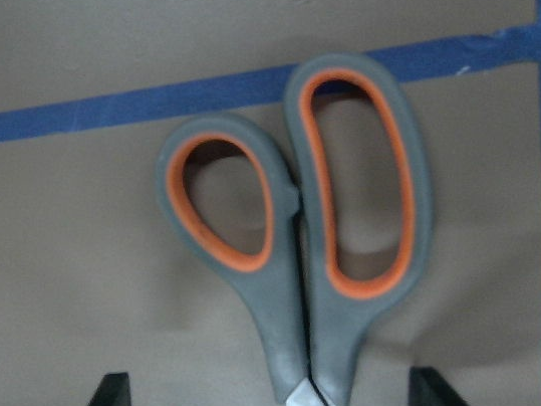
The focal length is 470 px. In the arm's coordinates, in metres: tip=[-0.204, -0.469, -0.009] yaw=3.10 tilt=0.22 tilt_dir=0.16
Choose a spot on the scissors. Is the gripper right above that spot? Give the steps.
Scissors: pixel (313, 371)
Where the gripper would land: (266, 379)
Error right in the image ≈ 0.017 m
Error up in the image ≈ 0.009 m
Image right, in the arm's axes = (cos(yaw), sin(yaw)) = (cos(3.10), sin(3.10)) = (-0.999, 0.042)
Image up, in the arm's axes = (-sin(yaw), cos(yaw)) = (-0.042, -0.999)
Move = error right × image right + error up × image up = 0.017 × (-0.999, 0.042) + 0.009 × (-0.042, -0.999) = (-0.017, -0.008) m
Goal = tip + move = (-0.204, -0.469) + (-0.017, -0.008) = (-0.221, -0.477) m
Length of the move = √((-0.017)² + (-0.008)²) = 0.019 m
Lined up (within 0.02 m)? 0.019 < 0.02, so yes
